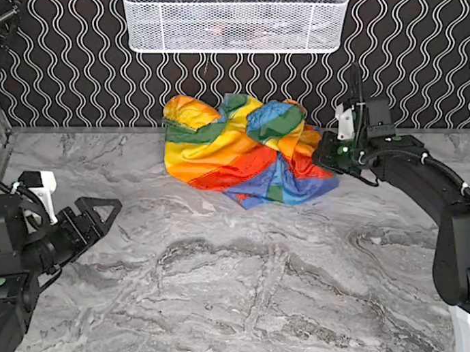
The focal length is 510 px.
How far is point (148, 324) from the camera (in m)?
0.922
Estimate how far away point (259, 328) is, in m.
0.916
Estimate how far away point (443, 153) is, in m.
1.177
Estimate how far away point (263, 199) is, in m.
1.083
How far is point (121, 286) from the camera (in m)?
0.971
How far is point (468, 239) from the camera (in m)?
0.608
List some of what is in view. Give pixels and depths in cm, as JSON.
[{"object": "white wire mesh basket", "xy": [232, 11], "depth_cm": 61.6}]
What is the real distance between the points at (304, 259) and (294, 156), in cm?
21.0
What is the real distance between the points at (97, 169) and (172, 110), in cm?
21.7
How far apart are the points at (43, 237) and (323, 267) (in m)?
0.543
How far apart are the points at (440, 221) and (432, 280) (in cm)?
9.1
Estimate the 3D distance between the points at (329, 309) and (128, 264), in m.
0.393
